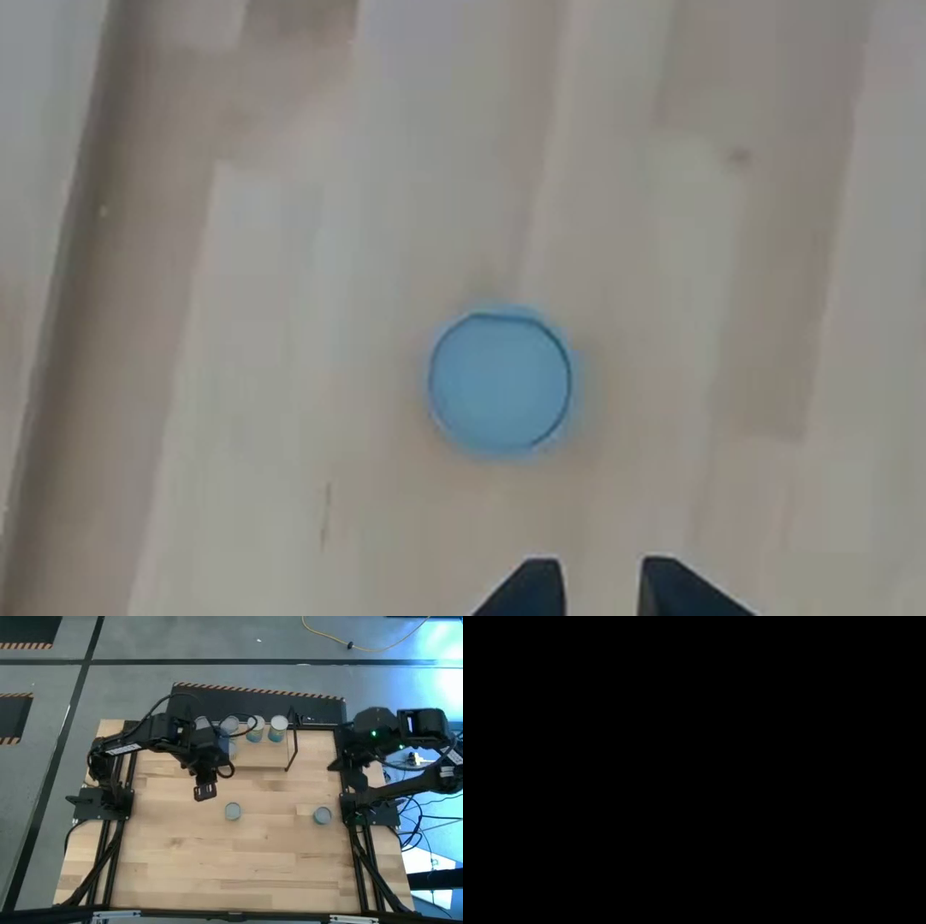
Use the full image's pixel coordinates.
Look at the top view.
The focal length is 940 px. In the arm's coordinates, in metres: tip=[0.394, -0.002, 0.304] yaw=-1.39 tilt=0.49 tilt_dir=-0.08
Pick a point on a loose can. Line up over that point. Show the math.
Loose can: pixel (498, 383)
Going straight down, the gripper lands at: (435, 562)
Gap right in the picture ≈ 0.024 m
Gap up in the picture ≈ 0.075 m
Picture right, in the arm's axes = (cos(yaw), sin(yaw)) = (cos(-1.39), sin(-1.39)) = (0.180, -0.984)
Picture up, in the arm's axes = (-sin(yaw), cos(yaw)) = (0.984, 0.180)
Move = gap right · picture right + gap up · picture up = 0.024 · (0.180, -0.984) + 0.075 · (0.984, 0.180) = (0.078, -0.010) m
Target = tip + move = (0.394, -0.002) + (0.078, -0.010) = (0.472, -0.012) m
Distance to move = √(0.078² + (-0.010)²) = 0.079 m
Lined up already (within 0.02 m)? 0.079 ≥ 0.02, so no
